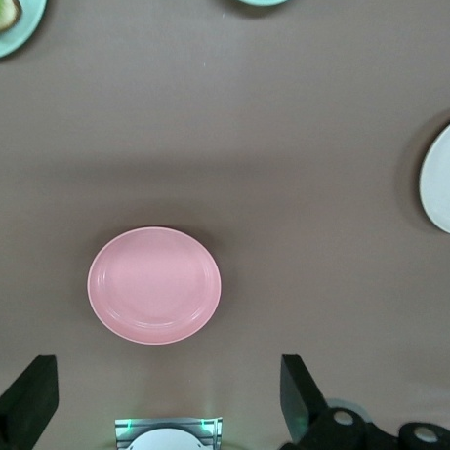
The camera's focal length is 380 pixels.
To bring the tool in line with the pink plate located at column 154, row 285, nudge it left.
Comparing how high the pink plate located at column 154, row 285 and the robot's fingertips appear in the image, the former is higher.
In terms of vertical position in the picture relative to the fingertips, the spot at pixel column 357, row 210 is further up.
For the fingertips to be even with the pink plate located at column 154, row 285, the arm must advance 418mm.
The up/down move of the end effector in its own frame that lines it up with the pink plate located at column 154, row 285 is 76mm down.
